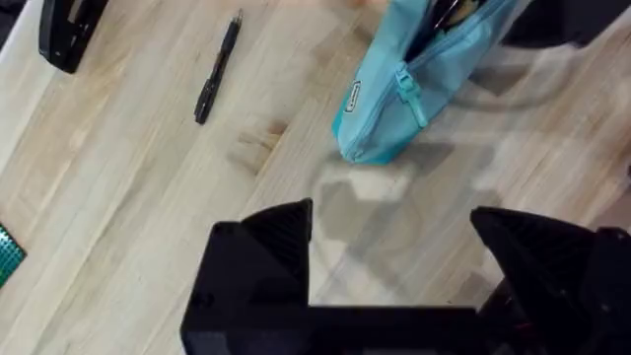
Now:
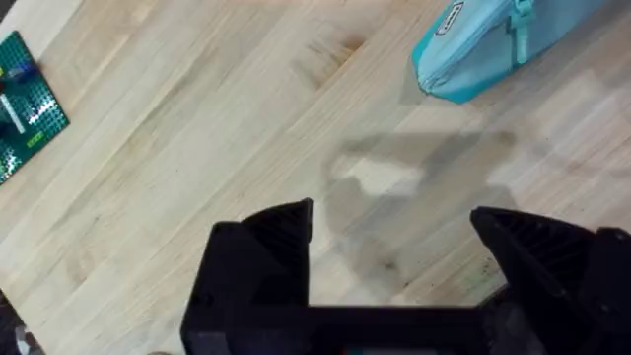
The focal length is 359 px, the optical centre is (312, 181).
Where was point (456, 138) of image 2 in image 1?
[391, 195]
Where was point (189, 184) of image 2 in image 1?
[154, 290]
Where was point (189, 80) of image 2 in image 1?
[135, 191]
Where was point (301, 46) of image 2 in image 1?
[232, 140]
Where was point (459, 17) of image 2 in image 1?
[360, 94]
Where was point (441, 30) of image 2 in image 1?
[348, 107]
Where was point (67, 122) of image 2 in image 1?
[24, 255]
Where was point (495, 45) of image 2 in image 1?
[396, 115]
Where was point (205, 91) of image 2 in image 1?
[152, 198]
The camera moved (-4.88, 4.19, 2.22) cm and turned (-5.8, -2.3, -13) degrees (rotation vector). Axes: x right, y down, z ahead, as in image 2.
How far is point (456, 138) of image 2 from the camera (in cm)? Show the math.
Same point in image 1: (391, 195)
Lens distortion: small
With the camera's turn undone = (391, 195) rotated by (5.8, 2.3, 13) degrees = (405, 178)
Shift in x = 405 - 456 = -51 px
Pixels from centre = 405 - 312 = 93 px
Depth = (focal length * move right - pixels from centre * move ahead) / shift = (359 * (-4.88) - 93 * 2.22) / (-51) = (-1751.92 - 206.46) / (-51) = -1958.38 / (-51) = 38.4 cm
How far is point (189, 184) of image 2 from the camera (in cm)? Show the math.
Same point in image 1: (154, 290)
Lens distortion: small
With the camera's turn undone = (154, 290) rotated by (5.8, 2.3, 13) degrees = (158, 215)
Shift in x = 158 - 189 = -31 px
Pixels from centre = 158 - 312 = -154 px
Depth = (focal length * move right - pixels from centre * move ahead) / shift = (359 * (-4.88) - (-154) * 2.22) / (-31) = (-1751.92 - (-341.88)) / (-31) = -1410.04 / (-31) = 45.5 cm
